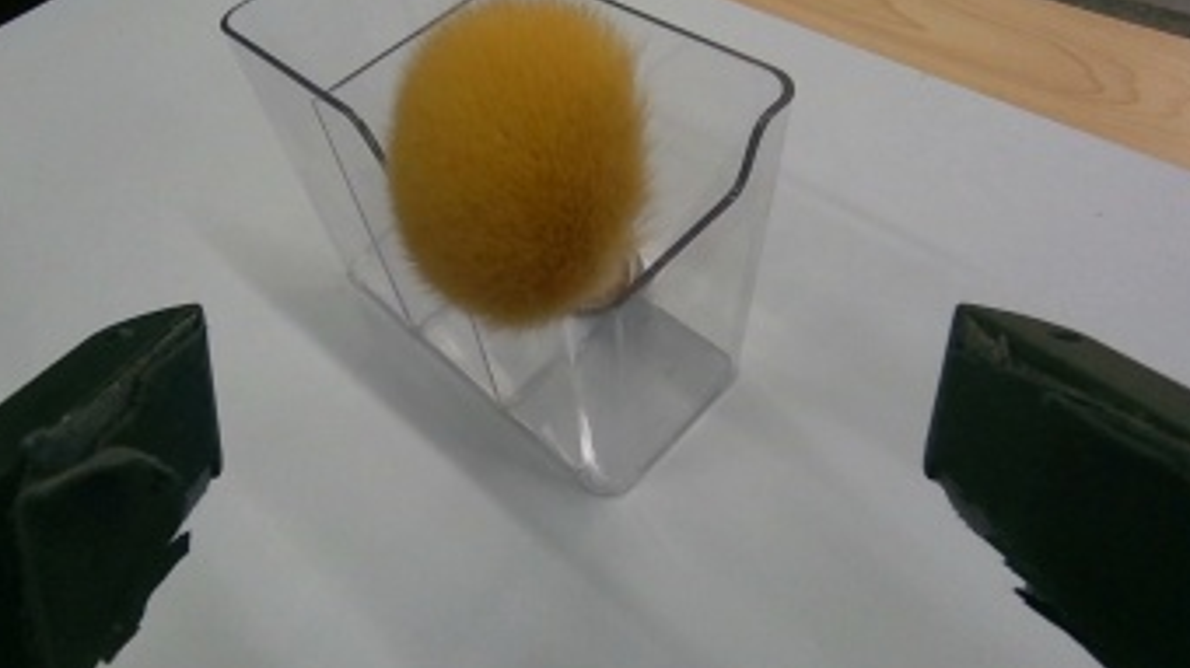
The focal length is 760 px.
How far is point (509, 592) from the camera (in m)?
0.193
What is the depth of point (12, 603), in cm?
5.9
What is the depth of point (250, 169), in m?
0.310
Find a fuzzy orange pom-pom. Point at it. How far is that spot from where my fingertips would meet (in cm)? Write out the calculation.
Where the fingertips would meet: at (558, 358), depth ≈ 11.2 cm
Fuzzy orange pom-pom: at (519, 180), depth ≈ 7.1 cm
Forward = object depth − fingertip depth = 7.1 − 11.2 = -4.1 cm
Right of the fingertips ≈ -0.7 cm
Down from the fingertips ≈ -2.0 cm
Distance = √(forward² + right² + down²) = √((-4.1)² + (-0.7)² + (-2.0)²) = 4.6 cm
